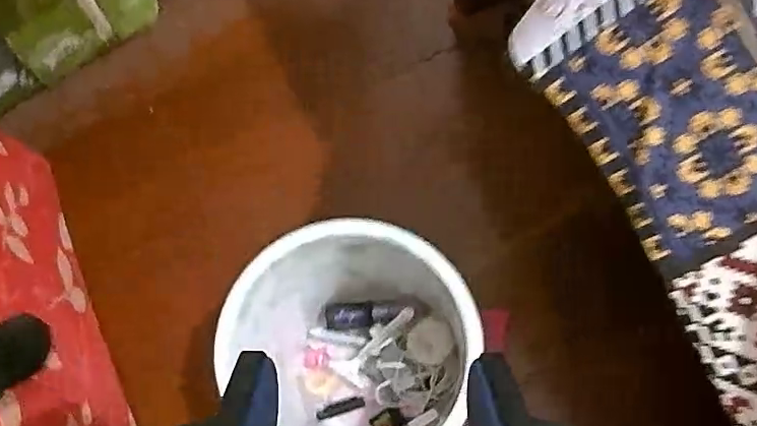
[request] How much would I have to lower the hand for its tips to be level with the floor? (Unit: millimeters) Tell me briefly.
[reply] I'd estimate 480 mm.
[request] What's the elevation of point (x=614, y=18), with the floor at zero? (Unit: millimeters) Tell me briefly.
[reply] Its height is 389 mm.
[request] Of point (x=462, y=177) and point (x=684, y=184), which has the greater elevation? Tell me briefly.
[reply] Point (x=684, y=184) is higher.
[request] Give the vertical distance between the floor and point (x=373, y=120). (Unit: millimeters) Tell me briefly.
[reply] Its height is 0 mm.
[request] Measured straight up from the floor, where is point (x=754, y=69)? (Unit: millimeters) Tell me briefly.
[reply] Its height is 391 mm.
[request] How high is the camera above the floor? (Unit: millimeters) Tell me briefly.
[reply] It's 613 mm up.
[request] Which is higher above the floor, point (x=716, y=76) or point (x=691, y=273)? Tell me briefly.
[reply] It's point (x=716, y=76).
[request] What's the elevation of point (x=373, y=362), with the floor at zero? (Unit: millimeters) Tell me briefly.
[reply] Its height is 27 mm.
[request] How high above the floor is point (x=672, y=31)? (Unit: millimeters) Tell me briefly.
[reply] Its height is 391 mm.
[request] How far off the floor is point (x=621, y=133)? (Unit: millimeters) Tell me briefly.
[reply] Its height is 348 mm.
